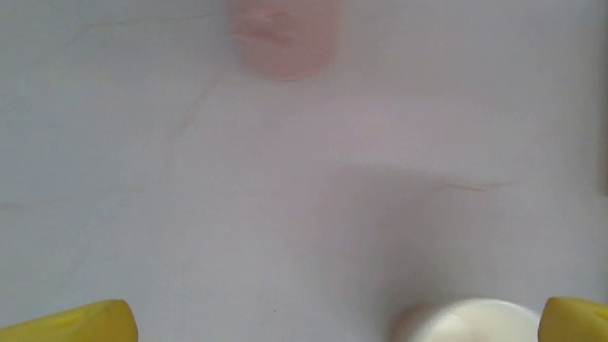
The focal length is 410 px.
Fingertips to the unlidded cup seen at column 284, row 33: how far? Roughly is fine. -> 0.23 m
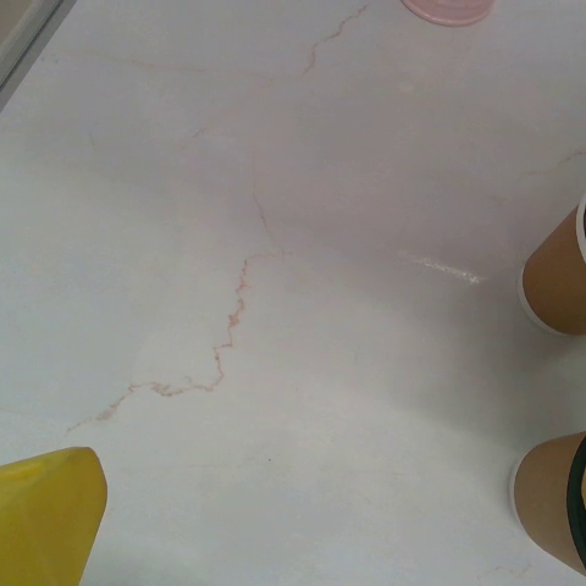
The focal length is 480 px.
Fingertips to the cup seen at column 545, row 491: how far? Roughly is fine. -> 0.19 m
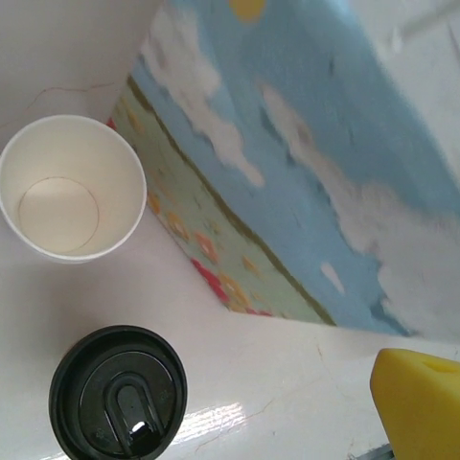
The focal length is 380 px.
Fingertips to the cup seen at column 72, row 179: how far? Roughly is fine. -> 0.24 m
